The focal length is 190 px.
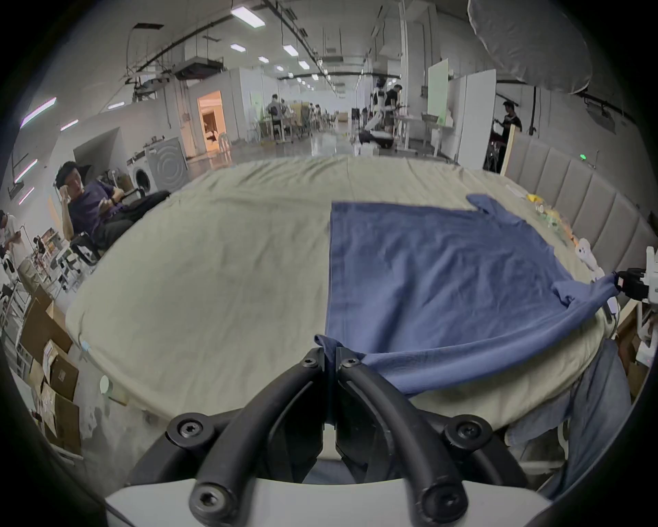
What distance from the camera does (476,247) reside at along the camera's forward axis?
1.121 feet

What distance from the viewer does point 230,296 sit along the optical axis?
0.271 metres

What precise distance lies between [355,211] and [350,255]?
152 mm

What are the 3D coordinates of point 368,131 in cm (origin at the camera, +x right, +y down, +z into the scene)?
(78.8, -265.5, 329.4)

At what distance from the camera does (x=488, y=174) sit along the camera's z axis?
83.8cm

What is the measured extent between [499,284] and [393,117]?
434.8cm

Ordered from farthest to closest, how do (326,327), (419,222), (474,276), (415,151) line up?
(415,151) → (419,222) → (474,276) → (326,327)

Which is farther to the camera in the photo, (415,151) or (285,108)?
(285,108)

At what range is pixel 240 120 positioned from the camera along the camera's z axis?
5022mm

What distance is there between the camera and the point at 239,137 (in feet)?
17.740

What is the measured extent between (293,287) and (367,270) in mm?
116

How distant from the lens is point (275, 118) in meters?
4.510

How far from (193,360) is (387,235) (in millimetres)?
384

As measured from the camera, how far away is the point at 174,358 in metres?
0.190

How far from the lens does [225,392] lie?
0.555ft

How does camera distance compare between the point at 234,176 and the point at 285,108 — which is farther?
the point at 285,108

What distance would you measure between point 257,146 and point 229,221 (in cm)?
560.1

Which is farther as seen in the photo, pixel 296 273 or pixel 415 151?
pixel 415 151

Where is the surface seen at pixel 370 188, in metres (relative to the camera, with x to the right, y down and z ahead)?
(0.125, -0.231, 0.557)

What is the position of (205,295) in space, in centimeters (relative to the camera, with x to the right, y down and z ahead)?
(-20.0, 5.1, 27.2)

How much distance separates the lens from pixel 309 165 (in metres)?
0.780

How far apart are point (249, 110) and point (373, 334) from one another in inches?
302.82

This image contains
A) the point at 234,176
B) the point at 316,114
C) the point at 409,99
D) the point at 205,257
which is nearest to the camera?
the point at 205,257
